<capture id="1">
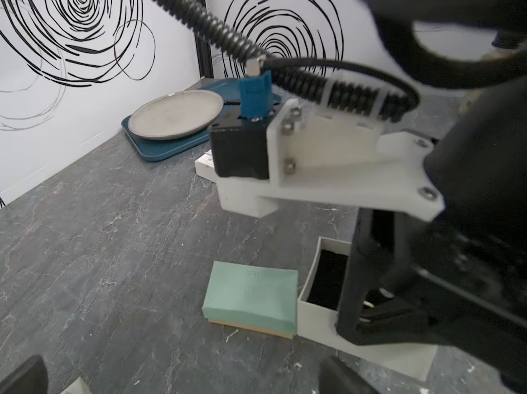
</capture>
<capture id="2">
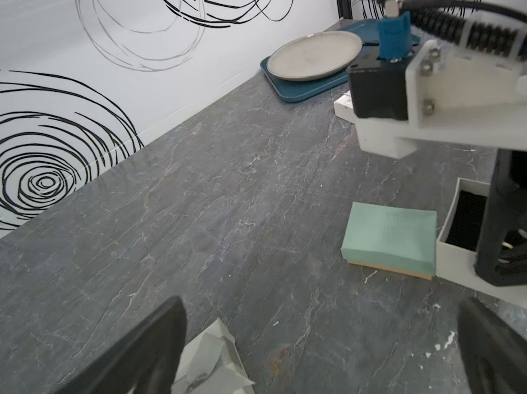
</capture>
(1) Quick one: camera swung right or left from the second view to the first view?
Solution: right
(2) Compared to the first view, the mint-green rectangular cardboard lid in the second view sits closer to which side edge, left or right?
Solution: right
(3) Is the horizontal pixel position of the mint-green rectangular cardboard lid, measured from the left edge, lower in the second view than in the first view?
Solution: no
